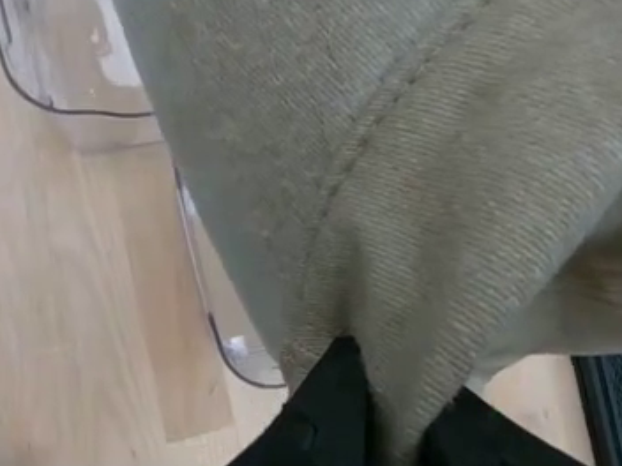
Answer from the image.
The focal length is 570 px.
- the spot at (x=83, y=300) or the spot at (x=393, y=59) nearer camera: The spot at (x=393, y=59).
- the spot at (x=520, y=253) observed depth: 7.3 centimeters.
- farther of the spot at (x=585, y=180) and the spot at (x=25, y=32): The spot at (x=25, y=32).
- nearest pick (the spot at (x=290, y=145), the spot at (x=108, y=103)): The spot at (x=290, y=145).
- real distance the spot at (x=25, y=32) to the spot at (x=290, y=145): 38.2 centimeters.
